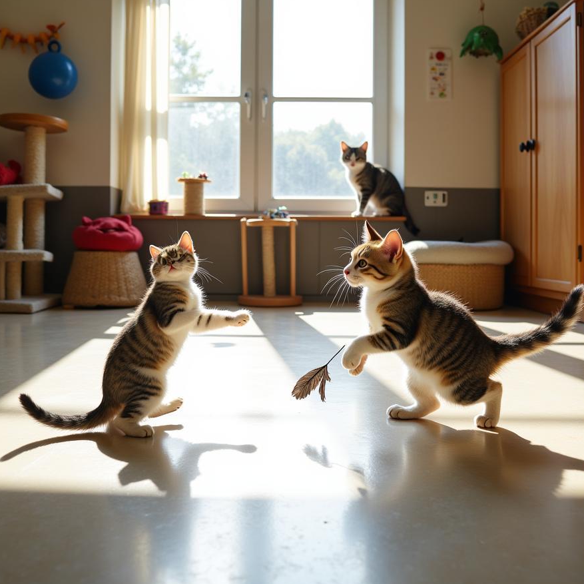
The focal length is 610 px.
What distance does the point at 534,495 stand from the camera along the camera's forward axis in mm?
1055

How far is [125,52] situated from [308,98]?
152 cm

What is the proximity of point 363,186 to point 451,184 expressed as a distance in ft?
2.34

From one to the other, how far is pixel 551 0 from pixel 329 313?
9.98 ft

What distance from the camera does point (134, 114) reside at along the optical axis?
4.84 m

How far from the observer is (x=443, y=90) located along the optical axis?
4694 millimetres

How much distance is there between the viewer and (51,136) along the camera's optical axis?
184 inches

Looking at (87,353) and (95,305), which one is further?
(95,305)

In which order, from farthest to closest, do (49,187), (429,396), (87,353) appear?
(49,187) > (87,353) > (429,396)

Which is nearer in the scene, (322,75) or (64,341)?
(64,341)

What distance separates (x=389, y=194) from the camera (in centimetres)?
461

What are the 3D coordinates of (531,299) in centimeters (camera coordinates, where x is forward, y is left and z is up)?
(429, -168, -6)

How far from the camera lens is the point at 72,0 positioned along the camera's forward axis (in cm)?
465

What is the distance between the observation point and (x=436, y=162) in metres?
4.73

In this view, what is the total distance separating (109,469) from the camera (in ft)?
3.84

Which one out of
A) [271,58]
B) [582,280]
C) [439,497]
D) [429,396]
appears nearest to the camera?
[439,497]

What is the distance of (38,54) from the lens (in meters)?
4.63

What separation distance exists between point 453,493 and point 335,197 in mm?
4165

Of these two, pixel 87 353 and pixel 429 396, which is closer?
pixel 429 396

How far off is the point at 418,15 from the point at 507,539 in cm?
455

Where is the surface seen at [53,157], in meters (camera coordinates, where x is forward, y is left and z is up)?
(4.70, 1.84, 1.04)

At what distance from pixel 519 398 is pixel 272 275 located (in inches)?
114

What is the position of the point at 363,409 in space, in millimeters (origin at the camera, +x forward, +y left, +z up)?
(1635, -189, -310)
